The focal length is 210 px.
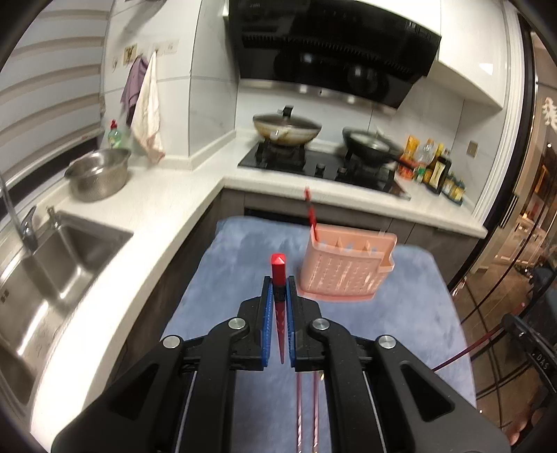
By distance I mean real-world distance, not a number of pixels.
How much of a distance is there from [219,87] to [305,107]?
0.509 m

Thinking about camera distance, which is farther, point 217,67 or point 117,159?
point 217,67

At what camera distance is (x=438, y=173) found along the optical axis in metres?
0.901

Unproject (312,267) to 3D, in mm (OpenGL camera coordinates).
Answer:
(62, -76, -390)

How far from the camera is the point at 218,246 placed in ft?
1.725

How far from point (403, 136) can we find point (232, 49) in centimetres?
109.5

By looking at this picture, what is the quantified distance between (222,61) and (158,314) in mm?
995

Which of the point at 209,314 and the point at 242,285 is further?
the point at 242,285

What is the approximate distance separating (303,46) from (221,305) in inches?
41.37

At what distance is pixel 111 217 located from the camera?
1.510ft

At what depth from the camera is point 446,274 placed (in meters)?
0.929

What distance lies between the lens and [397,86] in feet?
2.619

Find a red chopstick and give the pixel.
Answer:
(279, 270)

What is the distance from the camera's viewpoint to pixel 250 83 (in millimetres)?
976

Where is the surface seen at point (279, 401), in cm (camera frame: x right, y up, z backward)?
(0.0, -28.2, -25.8)

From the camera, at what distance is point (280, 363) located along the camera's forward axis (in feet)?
1.037

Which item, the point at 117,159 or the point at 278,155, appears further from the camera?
the point at 278,155

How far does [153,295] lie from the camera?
0.391 metres
